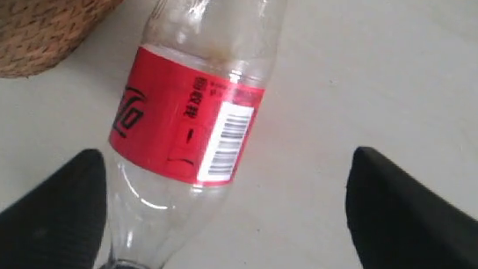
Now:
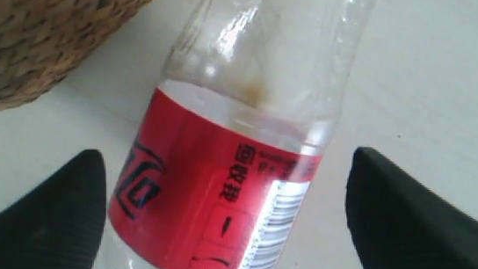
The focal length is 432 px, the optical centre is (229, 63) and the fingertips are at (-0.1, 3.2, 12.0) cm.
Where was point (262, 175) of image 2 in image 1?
[213, 98]
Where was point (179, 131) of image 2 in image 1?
[154, 71]
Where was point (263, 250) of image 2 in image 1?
[220, 155]
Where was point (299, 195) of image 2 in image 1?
[245, 117]
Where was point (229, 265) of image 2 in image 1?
[194, 164]
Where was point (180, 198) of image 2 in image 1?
[156, 117]
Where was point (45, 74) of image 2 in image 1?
[62, 41]
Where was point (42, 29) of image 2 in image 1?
[61, 2]
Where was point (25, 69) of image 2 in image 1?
[50, 34]
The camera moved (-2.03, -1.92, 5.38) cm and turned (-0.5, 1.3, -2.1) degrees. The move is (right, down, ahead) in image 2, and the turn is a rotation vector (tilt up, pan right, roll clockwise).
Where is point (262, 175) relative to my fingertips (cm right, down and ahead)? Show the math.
Match in image 1: (213, 98)
Lens distortion: small
With the camera's turn undone = (213, 98) rotated by (0.5, -1.3, 2.1) degrees = (202, 93)
Shift in y = 93 − 175 = -82 px
Pixels from centre = 93 − 63 = 30 px
Depth = (focal length × move down − pixels from centre × move ahead) / shift = (432 × (-1.92) − 30 × 5.38) / (-82) = (-829.44 − 161.4) / (-82) = -990.84 / (-82) = 12.1 cm
Right of the camera = (x − centre x) × depth / focal length = (262 − 229) × 12.1 / 432 = 0.9 cm
Down from the camera = (y − centre y) × depth / focal length = (175 − 63) × 12.1 / 432 = 3.1 cm
From the fingertips = (right, down, depth) − fingertips = (0.9, 3.1, 12.1) − (-0.1, 3.2, 12.0) = (1.0, -0.1, 0.1) cm
Between the fingers? yes
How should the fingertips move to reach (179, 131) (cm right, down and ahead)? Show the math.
Match in image 1: (154, 71)
Lens distortion: small
With the camera's turn undone = (154, 71) rotated by (0.5, -1.3, 2.1) degrees = (144, 64)
Shift in y = 64 − 131 = -67 px
Pixels from centre = 64 − 63 = 1 px
Depth = (focal length × move down − pixels from centre × move ahead) / shift = (432 × (-1.92) − 1 × 5.38) / (-67) = (-829.44 − 5.38) / (-67) = -834.82 / (-67) = 12.5 cm
Right of the camera = (x − centre x) × depth / focal length = (179 − 229) × 12.5 / 432 = -1.4 cm
Down from the camera = (y − centre y) × depth / focal length = (131 − 63) × 12.5 / 432 = 2.0 cm
From the fingertips = (right, down, depth) − fingertips = (-1.4, 2.0, 12.5) − (-0.1, 3.2, 12.0) = (-1.3, -1.2, 0.5) cm
Between the fingers? maybe
